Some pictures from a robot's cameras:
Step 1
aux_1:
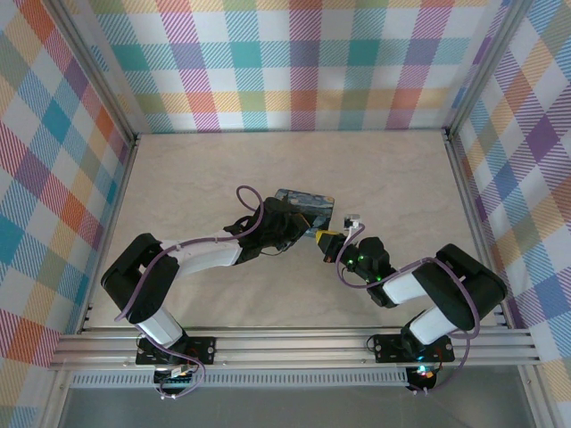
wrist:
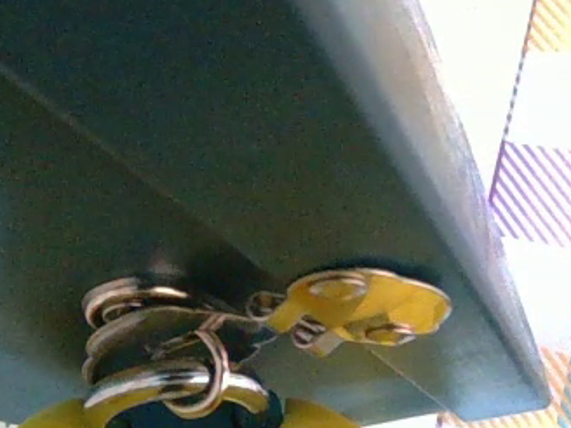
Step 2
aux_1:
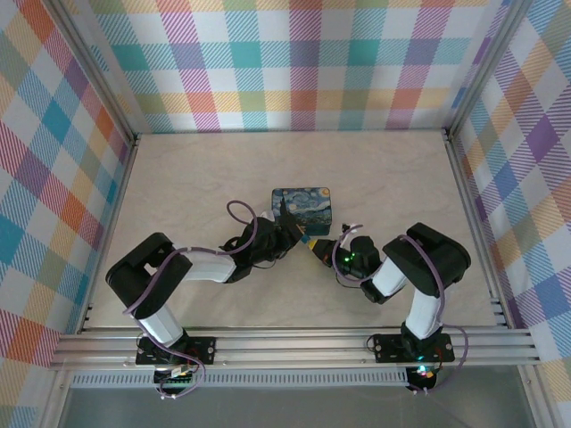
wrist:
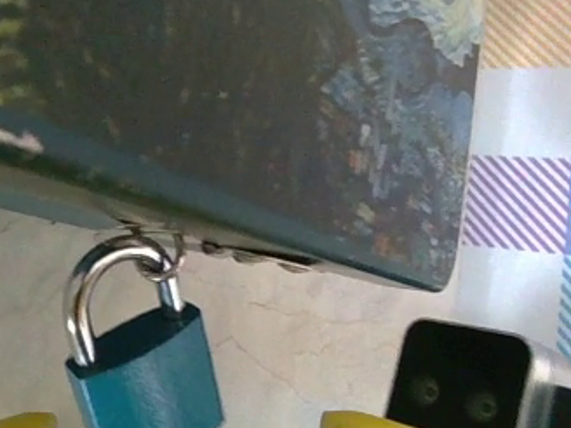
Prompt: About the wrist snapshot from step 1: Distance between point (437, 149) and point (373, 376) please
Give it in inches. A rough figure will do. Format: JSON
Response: {"answer_in": 3}

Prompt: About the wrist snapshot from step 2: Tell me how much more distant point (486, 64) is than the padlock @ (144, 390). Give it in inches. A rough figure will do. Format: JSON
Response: {"answer_in": 24}

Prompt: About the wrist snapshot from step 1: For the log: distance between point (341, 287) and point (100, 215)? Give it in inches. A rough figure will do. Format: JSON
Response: {"answer_in": 1}

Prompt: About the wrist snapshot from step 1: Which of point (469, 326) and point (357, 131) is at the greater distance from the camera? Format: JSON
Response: {"answer": "point (469, 326)"}

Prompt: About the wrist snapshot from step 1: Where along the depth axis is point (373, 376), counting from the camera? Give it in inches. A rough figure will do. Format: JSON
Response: {"answer_in": 5}

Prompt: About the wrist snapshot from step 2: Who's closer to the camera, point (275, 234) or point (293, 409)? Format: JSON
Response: {"answer": "point (275, 234)"}

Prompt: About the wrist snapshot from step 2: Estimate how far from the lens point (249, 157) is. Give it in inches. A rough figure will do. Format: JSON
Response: {"answer_in": 3}

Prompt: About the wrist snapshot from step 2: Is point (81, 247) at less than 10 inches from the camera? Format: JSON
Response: {"answer": true}

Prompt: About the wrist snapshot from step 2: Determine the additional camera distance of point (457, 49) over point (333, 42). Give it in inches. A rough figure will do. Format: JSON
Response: {"answer_in": 3}

